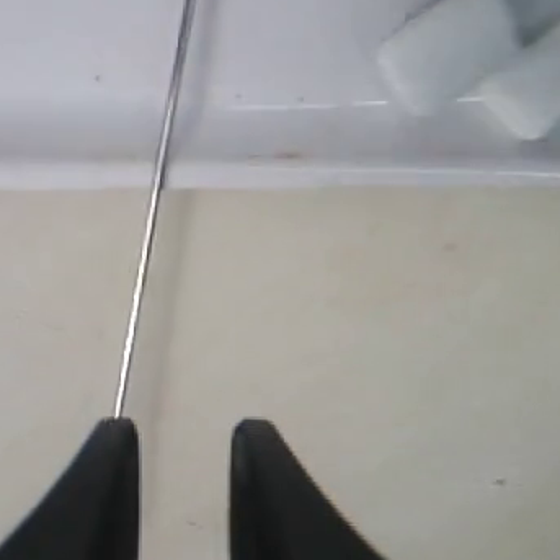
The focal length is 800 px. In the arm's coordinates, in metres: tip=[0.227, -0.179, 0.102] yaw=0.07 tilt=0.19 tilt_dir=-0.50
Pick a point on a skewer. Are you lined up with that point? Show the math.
Skewer: at (159, 183)
Where the gripper would land: (123, 208)
Error right in the picture ≈ 0.010 m
Error up in the picture ≈ 0.008 m
Picture right, in the arm's axes = (cos(yaw), sin(yaw)) = (cos(0.07), sin(0.07)) = (0.998, 0.070)
Picture up, in the arm's axes = (-sin(yaw), cos(yaw)) = (-0.070, 0.998)
Move = error right × picture right + error up × picture up = 0.010 × (0.998, 0.070) + 0.008 × (-0.070, 0.998) = (0.009, 0.009) m
Goal = tip + move = (0.227, -0.179) + (0.009, 0.009) = (0.236, -0.170) m
Distance to move = √(0.009² + 0.009²) = 0.013 m
Lined up (within 0.02 m)? 0.013 < 0.02, so yes
